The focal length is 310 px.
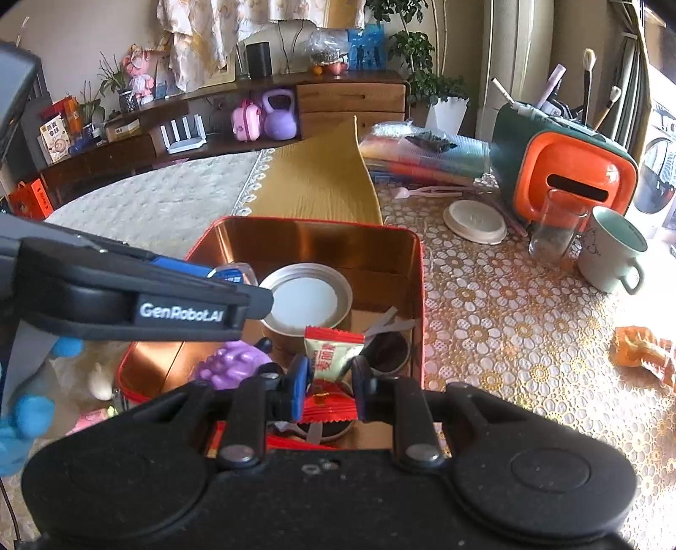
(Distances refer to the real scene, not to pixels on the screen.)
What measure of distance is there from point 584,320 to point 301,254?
0.301m

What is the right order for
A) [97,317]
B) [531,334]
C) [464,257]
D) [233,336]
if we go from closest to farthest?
[97,317] → [233,336] → [531,334] → [464,257]

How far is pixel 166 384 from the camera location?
0.212 meters

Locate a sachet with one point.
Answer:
(332,353)

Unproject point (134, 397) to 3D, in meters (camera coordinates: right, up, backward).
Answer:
(-0.115, -0.064, -0.150)

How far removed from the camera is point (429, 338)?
25.4 cm

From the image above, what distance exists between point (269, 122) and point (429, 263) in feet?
4.599

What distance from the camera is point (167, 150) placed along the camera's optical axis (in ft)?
5.010

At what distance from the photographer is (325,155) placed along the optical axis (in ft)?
1.532

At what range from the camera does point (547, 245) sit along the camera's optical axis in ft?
0.964

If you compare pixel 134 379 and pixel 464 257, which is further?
pixel 464 257

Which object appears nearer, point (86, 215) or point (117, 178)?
point (86, 215)

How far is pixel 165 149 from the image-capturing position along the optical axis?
5.001 feet

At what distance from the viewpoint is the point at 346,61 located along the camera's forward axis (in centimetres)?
128.1

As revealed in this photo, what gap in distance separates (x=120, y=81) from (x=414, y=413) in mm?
2218

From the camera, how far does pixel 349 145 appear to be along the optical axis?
0.437 metres

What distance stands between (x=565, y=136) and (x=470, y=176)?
0.159 m

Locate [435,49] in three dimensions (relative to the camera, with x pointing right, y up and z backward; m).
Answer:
(0.513, 1.177, -1.160)
